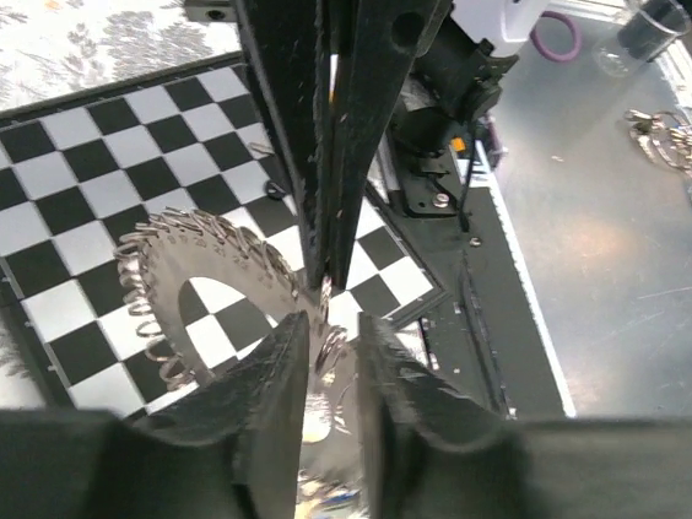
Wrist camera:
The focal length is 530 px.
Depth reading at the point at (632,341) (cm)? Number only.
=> 53.4
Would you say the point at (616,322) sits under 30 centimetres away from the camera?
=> no
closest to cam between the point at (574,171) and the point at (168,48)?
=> point at (168,48)
